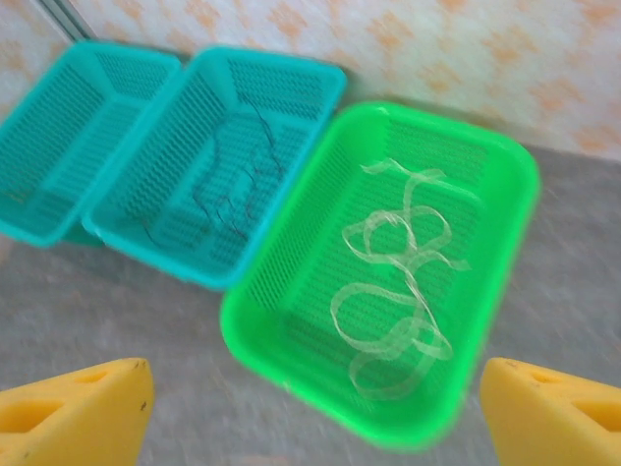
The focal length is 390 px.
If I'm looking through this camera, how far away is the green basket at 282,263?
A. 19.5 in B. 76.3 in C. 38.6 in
A. 19.5 in
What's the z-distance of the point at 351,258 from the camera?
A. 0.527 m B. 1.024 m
A. 0.527 m
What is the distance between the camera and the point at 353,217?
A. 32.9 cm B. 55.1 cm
B. 55.1 cm
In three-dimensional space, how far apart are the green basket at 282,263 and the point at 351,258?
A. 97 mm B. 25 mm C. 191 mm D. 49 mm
A. 97 mm
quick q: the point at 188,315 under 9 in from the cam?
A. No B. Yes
A. No
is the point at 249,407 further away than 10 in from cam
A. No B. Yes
B. Yes
